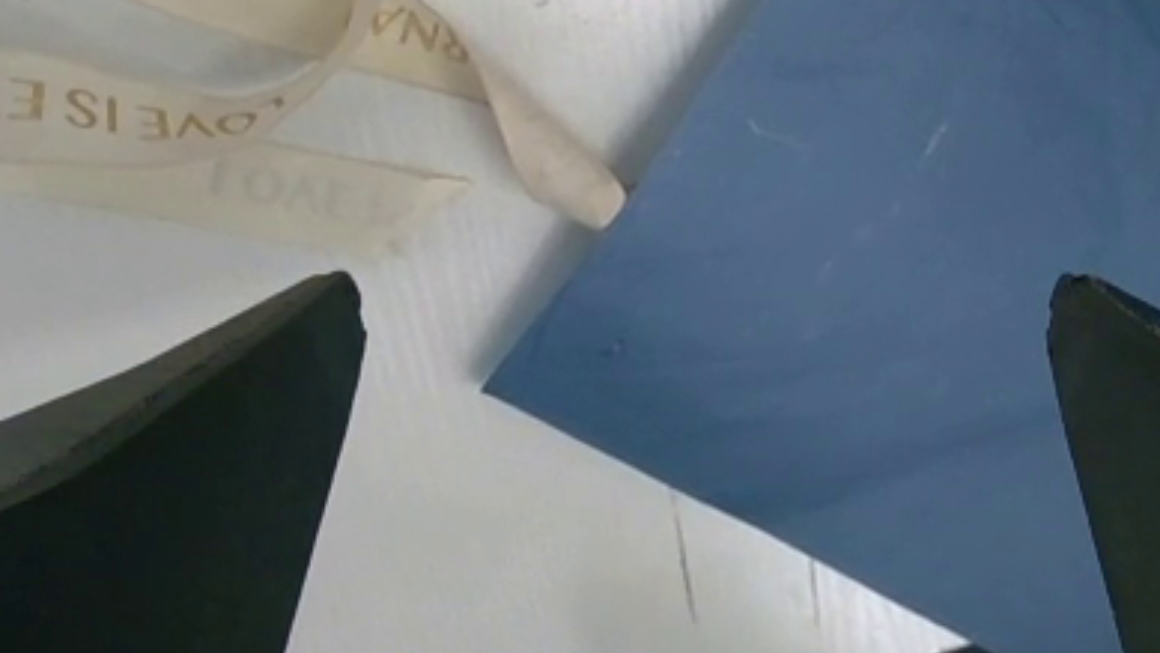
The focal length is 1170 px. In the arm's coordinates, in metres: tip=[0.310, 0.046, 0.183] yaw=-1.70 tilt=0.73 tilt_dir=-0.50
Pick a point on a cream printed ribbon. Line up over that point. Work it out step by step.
Cream printed ribbon: pixel (13, 120)
Spot straight below the gripper: (523, 115)
Gap right in the picture ≈ -0.108 m
Gap up in the picture ≈ 0.006 m
Picture right, in the arm's axes = (cos(yaw), sin(yaw)) = (cos(-1.70), sin(-1.70)) = (-0.129, -0.992)
Picture up, in the arm's axes = (-sin(yaw), cos(yaw)) = (0.992, -0.129)
Move = gap right × picture right + gap up × picture up = -0.108 × (-0.129, -0.992) + 0.006 × (0.992, -0.129) = (0.020, 0.106) m
Goal = tip + move = (0.310, 0.046) + (0.020, 0.106) = (0.330, 0.152) m
Length of the move = √(0.020² + 0.106²) = 0.108 m
Already lined up (within 0.02 m)? 0.108 ≥ 0.02, so no
